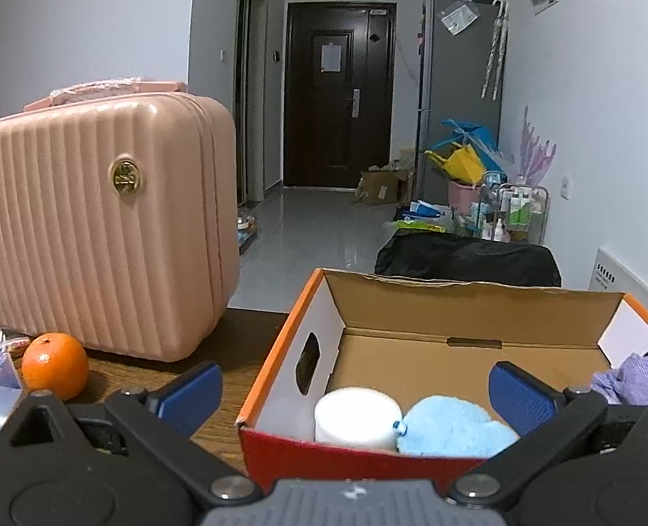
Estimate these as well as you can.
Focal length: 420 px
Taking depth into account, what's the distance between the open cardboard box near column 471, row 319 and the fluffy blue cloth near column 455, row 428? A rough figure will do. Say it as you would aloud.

Eighteen centimetres.

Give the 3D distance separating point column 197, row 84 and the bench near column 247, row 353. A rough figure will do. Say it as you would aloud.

Two hundred fifty centimetres.

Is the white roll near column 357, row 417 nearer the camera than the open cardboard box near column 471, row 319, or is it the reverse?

The white roll.

